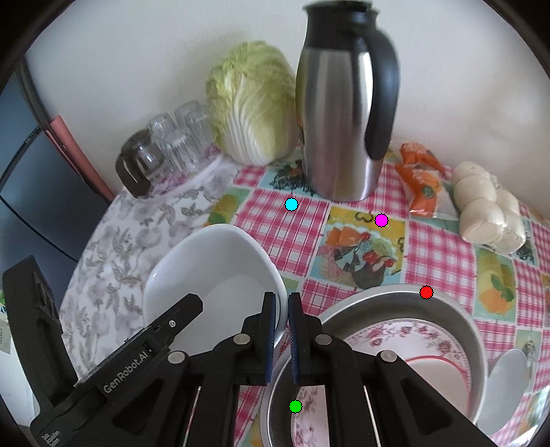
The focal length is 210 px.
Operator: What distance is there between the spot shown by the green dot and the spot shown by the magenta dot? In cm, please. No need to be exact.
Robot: 26
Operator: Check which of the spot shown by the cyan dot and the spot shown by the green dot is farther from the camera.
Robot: spot shown by the cyan dot
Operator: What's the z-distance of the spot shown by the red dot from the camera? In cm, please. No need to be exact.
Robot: 16
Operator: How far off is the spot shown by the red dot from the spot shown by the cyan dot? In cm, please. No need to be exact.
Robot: 22
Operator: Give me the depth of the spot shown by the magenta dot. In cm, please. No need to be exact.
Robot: 28
